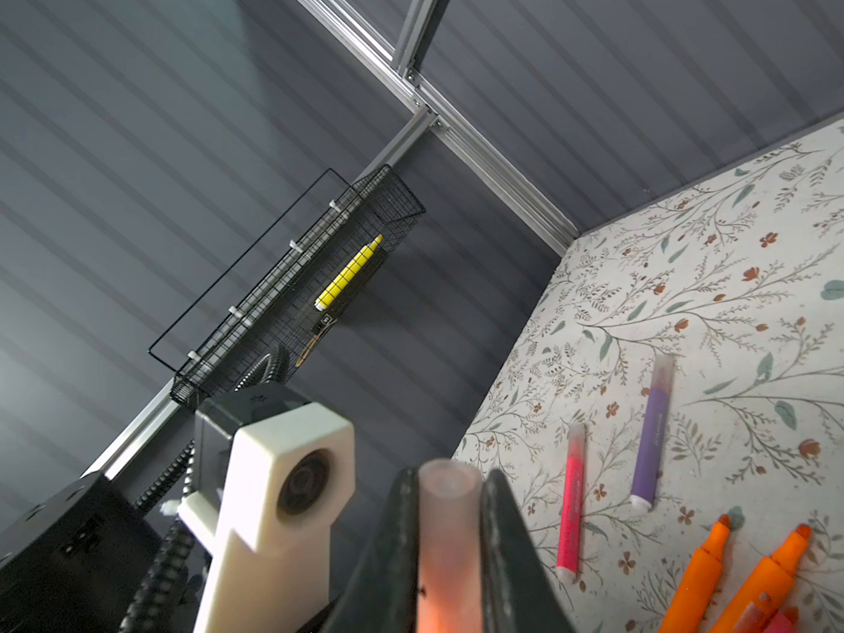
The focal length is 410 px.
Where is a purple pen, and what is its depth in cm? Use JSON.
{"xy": [652, 431], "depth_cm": 33.7}
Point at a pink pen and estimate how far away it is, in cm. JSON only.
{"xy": [571, 501], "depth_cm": 35.7}
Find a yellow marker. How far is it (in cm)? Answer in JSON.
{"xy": [347, 272], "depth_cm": 52.6}
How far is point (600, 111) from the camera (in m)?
0.611
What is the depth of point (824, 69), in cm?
42.0
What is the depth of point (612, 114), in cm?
60.4
